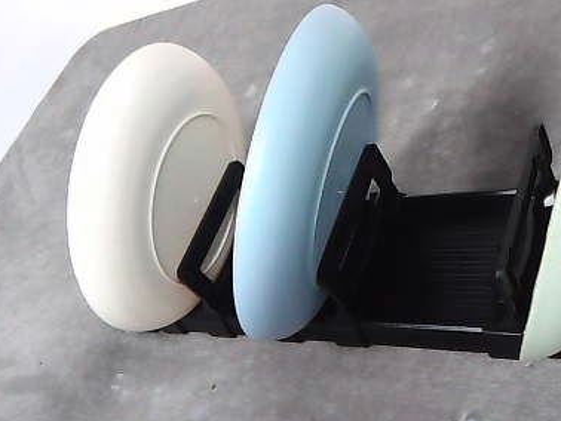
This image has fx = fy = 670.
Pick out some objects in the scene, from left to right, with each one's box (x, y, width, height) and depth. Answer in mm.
1. white plate: [67, 43, 178, 288], 429 mm
2. light blue plate: [233, 4, 144, 335], 326 mm

